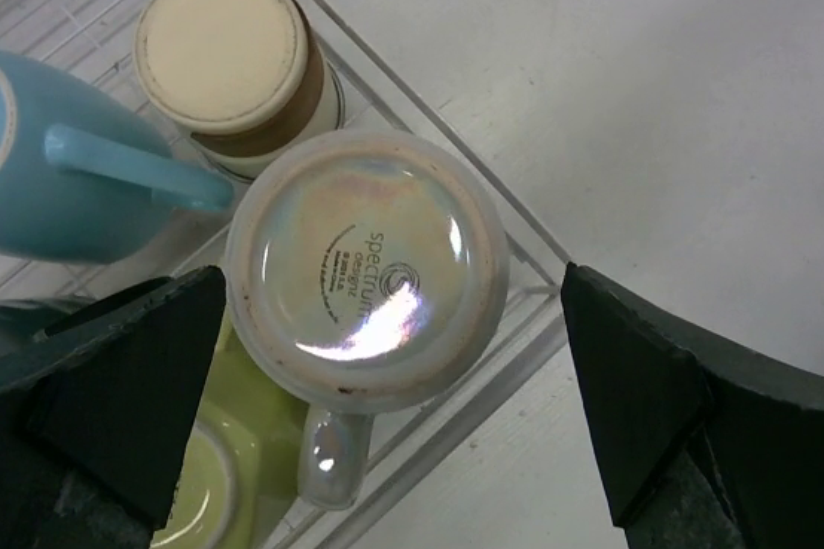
Question: From the camera's view, if a tape measure were pulled out from the gripper to reach the brown cup at pixel [232, 61], which way would it extend, left or right?
Options: left | right
Answer: left

Question: If this image were mirrored left-to-right, would the upturned white mug at pixel [366, 255] then be to the left or right of the yellow-green cup at pixel [217, 485]?
Options: left | right
Answer: left

Question: If every pixel's y is replaced by the image height minus y, which side of the upturned white mug at pixel [366, 255] does the brown cup at pixel [232, 61] land on, left or right?
Options: right | left
Answer: left

Question: In a swap of the light blue mug at pixel [17, 173] and the yellow-green cup at pixel [217, 485], is the yellow-green cup at pixel [217, 485]'s trip across the image toward the right or left?
Options: right | left
Answer: left

Question: Nudging the light blue mug at pixel [17, 173] sideways with fingers on its left side in the camera's view: away from the gripper or toward the gripper?
Options: toward the gripper | away from the gripper
Answer: toward the gripper

